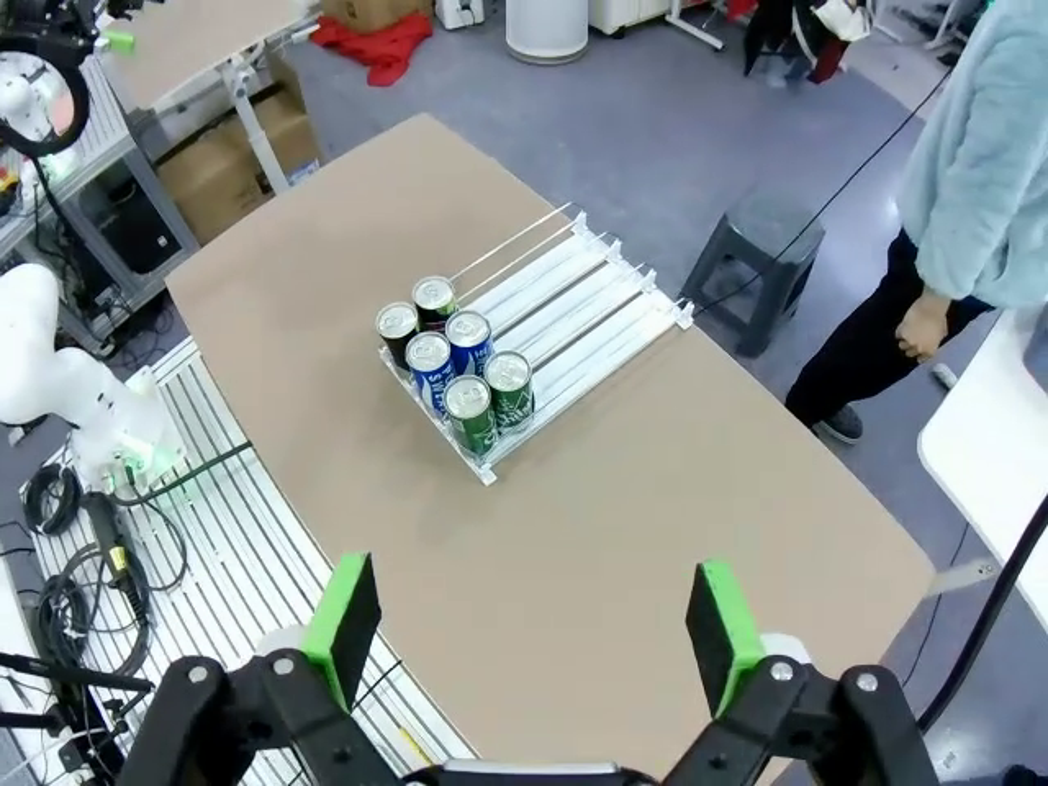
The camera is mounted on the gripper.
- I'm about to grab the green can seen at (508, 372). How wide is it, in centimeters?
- roughly 4.6 cm
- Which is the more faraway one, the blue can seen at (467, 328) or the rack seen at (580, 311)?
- the rack
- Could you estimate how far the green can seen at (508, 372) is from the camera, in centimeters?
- roughly 64.6 cm
